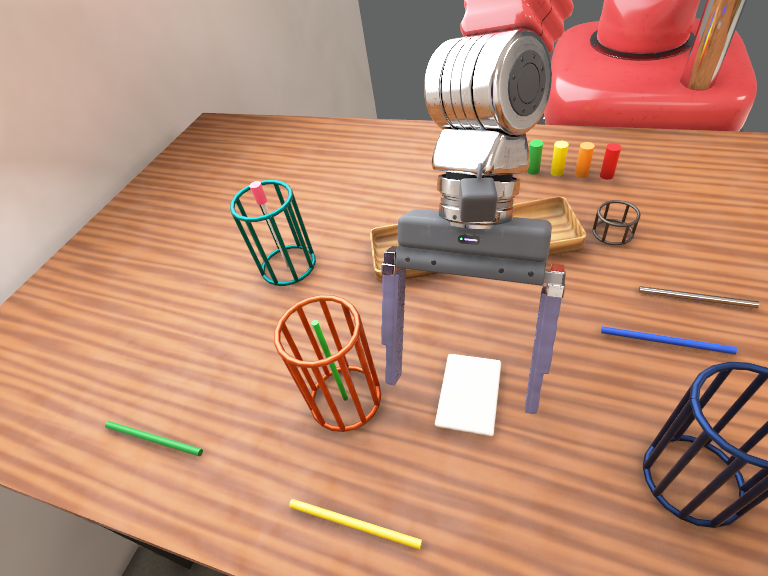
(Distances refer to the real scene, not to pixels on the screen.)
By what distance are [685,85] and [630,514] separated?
0.677 metres

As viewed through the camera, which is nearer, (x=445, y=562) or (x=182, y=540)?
(x=445, y=562)

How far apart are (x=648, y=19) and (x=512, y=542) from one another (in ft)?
2.748

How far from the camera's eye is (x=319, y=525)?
0.441 m

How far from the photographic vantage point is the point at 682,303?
0.547 m

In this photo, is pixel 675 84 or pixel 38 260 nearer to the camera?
pixel 675 84

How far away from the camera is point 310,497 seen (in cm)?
46.0

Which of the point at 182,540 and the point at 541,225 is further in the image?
the point at 182,540

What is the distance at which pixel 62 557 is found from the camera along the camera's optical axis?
39.21 inches

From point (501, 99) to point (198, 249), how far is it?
1.816ft

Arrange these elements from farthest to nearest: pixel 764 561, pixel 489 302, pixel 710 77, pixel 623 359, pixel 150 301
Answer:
pixel 710 77, pixel 150 301, pixel 489 302, pixel 623 359, pixel 764 561

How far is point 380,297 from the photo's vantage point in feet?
2.030

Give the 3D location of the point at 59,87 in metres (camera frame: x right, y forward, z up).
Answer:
(-0.587, 0.850, 0.362)

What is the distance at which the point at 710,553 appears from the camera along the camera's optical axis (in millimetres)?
385

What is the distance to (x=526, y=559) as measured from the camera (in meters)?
0.400

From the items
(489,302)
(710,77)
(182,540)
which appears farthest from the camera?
(710,77)

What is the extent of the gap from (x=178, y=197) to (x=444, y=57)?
633 mm

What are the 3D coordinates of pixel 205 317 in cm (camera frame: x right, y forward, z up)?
(-24.3, 63.9, -4.0)

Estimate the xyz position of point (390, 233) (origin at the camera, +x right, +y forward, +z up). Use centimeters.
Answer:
(0.9, 68.3, 7.9)

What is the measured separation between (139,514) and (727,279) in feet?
2.305

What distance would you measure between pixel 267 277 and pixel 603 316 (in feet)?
1.444

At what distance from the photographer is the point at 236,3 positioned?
125.7 cm

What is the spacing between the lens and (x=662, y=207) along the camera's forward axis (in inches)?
25.83
